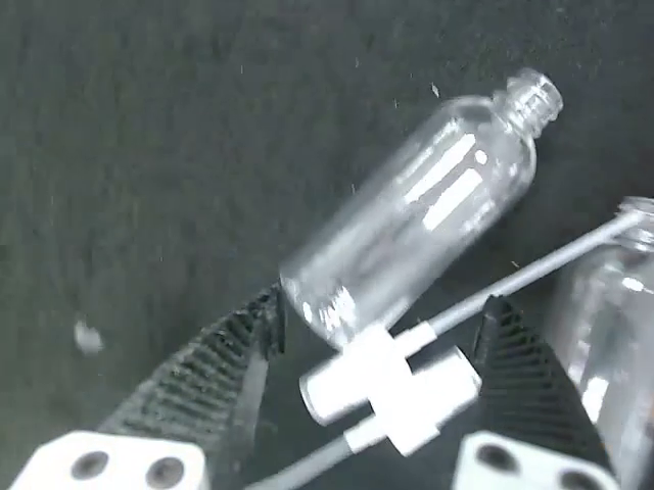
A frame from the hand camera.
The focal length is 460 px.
Identify whichever of point x=223, y=339 and point x=573, y=126 lies farther from the camera. Point x=573, y=126
From the camera, how far is the black desk seen at x=124, y=153? 192 mm
So how far away from us is point x=343, y=437 in this picture? 198 mm
